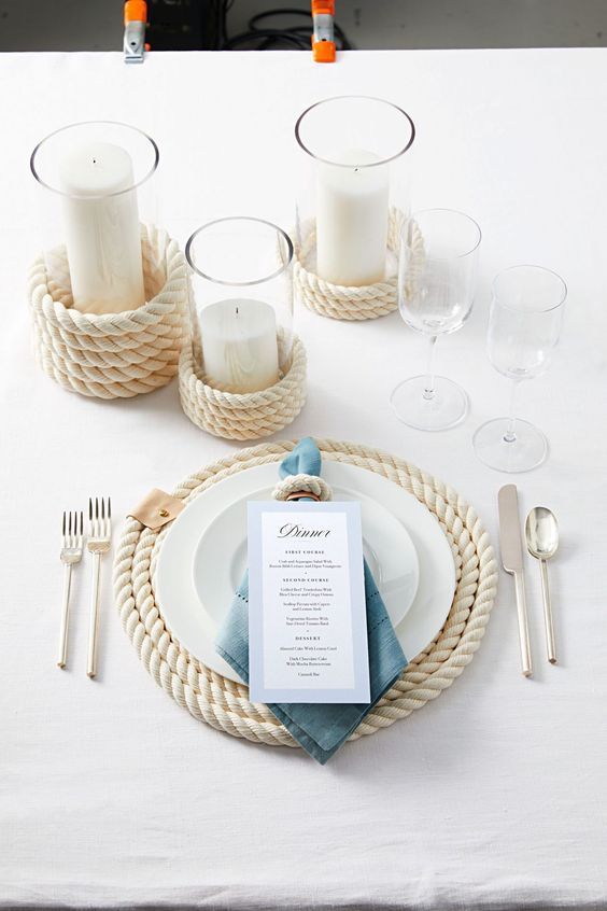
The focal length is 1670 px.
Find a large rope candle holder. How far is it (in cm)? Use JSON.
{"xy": [103, 264], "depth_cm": 175.8}
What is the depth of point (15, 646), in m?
1.584
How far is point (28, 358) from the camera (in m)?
1.868
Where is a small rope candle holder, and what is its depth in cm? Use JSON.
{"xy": [241, 332], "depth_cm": 171.8}
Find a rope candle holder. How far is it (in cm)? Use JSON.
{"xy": [352, 205], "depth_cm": 182.2}
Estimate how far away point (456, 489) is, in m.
1.714
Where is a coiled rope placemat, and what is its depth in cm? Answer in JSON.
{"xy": [234, 695], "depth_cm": 153.0}
